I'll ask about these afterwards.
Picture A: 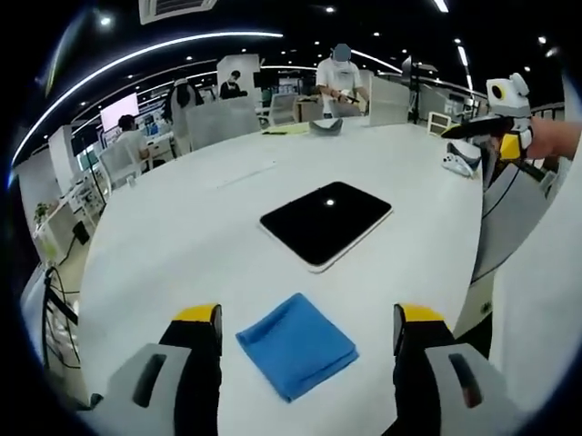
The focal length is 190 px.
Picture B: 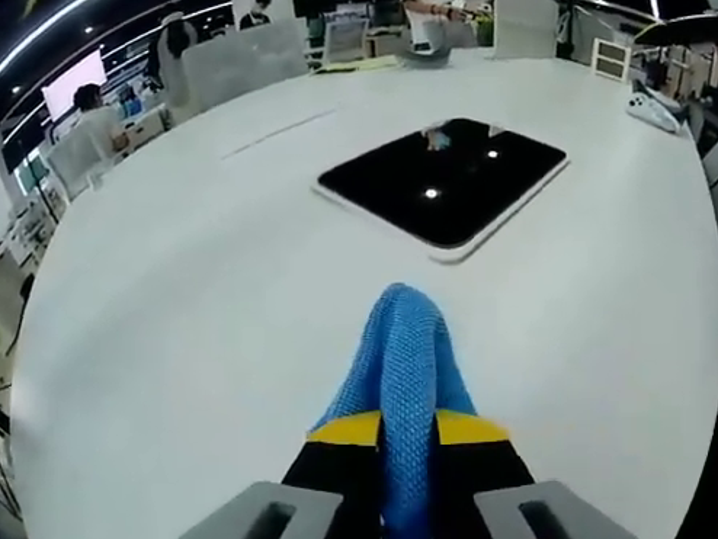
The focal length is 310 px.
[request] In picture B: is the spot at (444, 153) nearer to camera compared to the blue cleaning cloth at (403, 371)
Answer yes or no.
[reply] No
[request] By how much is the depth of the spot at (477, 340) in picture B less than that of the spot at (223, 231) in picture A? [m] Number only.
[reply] 0.19
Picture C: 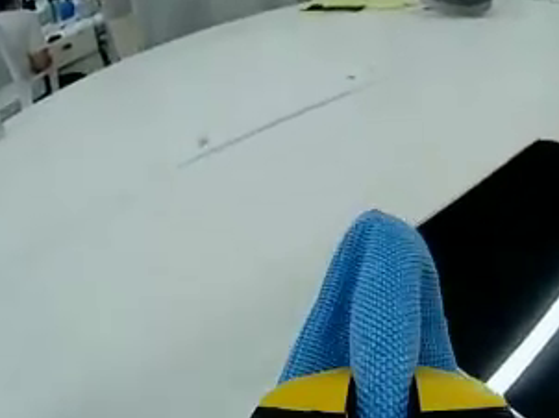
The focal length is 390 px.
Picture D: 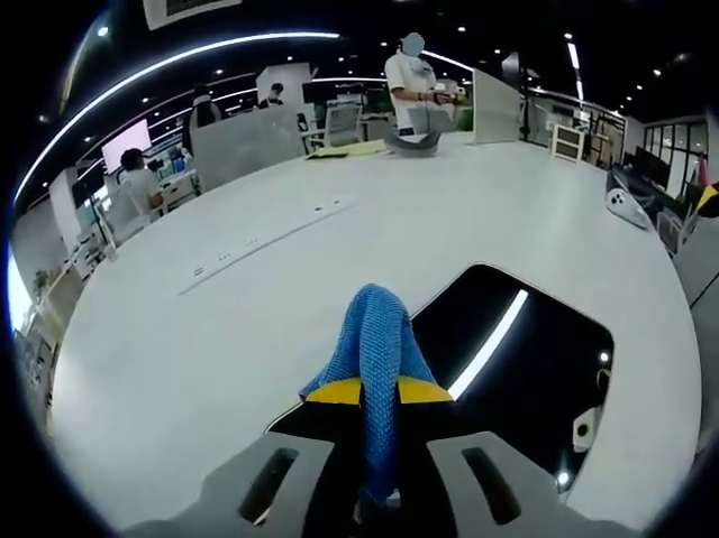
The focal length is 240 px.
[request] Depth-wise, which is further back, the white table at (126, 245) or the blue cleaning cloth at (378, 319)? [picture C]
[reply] white table
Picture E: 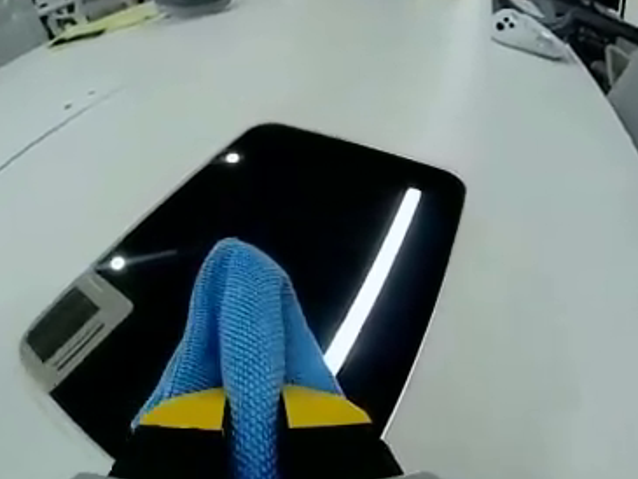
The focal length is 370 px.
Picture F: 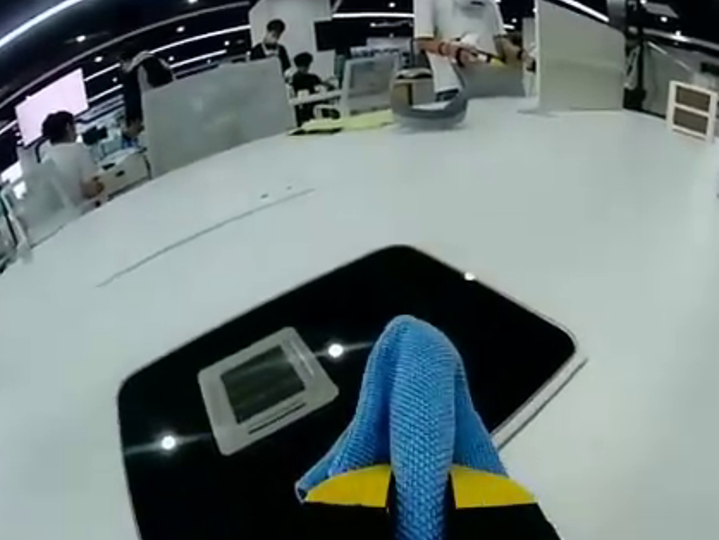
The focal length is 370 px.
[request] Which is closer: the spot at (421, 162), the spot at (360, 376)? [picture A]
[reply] spot at (360, 376)
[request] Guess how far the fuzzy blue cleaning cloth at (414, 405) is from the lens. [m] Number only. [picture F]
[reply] 0.11
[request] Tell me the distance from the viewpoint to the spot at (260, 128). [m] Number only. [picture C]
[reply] 0.39
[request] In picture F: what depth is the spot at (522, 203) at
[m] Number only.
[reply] 0.33
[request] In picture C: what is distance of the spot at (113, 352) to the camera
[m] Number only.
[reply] 0.21
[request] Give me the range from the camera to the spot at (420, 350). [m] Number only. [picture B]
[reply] 0.12
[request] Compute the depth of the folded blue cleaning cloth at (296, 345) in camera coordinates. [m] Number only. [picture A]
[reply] 0.17
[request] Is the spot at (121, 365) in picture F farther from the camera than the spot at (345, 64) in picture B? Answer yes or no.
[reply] No
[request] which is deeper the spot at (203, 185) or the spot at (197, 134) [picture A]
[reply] spot at (197, 134)
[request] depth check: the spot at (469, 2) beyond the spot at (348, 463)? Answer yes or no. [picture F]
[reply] Yes
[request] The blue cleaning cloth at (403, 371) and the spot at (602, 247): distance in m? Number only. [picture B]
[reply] 0.18
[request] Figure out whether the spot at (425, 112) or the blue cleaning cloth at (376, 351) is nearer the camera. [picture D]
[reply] blue cleaning cloth at (376, 351)
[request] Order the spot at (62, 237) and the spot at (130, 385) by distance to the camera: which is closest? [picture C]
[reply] spot at (130, 385)
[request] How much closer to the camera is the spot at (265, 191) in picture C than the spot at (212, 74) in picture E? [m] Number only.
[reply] 0.05
